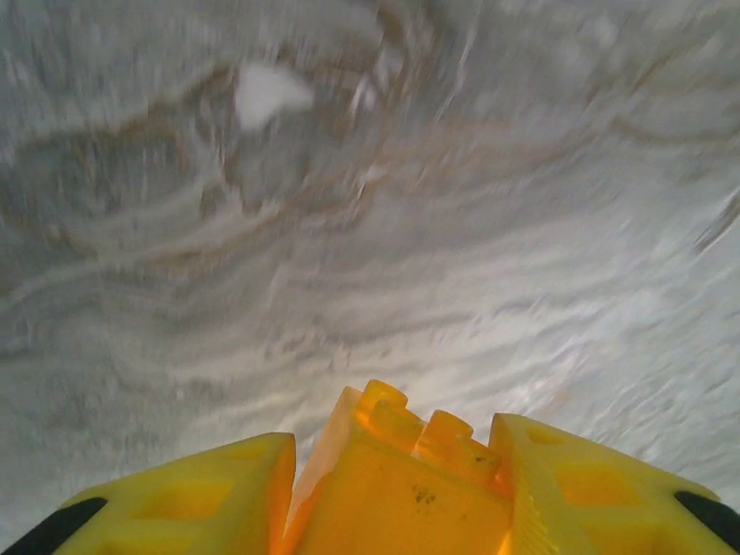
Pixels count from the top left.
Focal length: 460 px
the surface at x=298, y=103 z distance from camera (centimetres)	13.0
the surface at x=535, y=502 → the surface at x=298, y=103 length (centimetres)	11.5
the surface at x=401, y=44 depth estimate (centimetres)	13.2
excess range of the surface at x=659, y=119 relative to the surface at x=507, y=490 (centimetres)	7.9
